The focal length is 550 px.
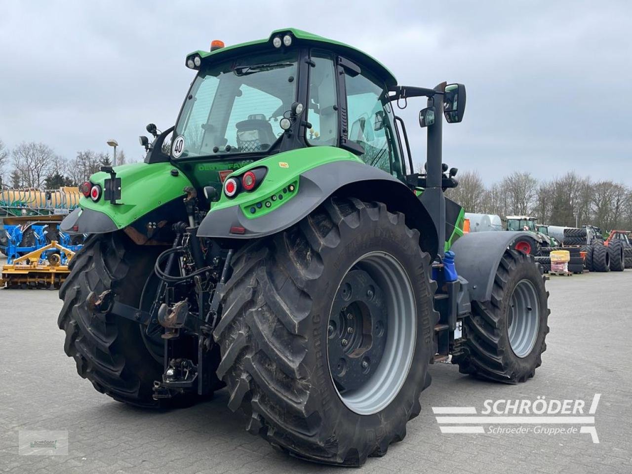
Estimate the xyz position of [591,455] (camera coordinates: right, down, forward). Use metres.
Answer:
(1.77, 1.40, 3.56)

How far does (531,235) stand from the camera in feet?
19.0

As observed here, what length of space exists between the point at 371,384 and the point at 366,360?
0.55ft

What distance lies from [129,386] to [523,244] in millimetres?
4063

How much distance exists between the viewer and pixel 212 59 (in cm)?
443

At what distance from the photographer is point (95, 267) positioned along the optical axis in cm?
405

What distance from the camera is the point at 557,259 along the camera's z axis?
23.6 m

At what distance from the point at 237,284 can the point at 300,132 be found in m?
1.20

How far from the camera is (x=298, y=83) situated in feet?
12.7

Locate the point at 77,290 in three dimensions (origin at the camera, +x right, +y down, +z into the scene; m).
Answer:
(-1.72, 0.39, 3.99)

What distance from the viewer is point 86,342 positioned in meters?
4.00

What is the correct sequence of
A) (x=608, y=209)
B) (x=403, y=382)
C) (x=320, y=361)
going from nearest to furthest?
(x=320, y=361) → (x=403, y=382) → (x=608, y=209)

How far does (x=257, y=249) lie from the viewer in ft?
10.4

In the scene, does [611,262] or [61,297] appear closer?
[61,297]

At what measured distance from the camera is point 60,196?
3278 cm

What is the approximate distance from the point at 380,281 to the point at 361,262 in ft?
0.95

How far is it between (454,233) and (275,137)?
245 cm

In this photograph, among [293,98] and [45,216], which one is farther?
[45,216]

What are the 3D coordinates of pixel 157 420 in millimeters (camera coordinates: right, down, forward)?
(-1200, 1387, 4191)

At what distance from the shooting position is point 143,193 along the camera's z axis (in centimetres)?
403

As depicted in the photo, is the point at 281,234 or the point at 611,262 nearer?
the point at 281,234

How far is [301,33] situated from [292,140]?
0.80 meters

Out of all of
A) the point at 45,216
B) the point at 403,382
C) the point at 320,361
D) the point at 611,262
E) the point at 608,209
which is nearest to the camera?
the point at 320,361
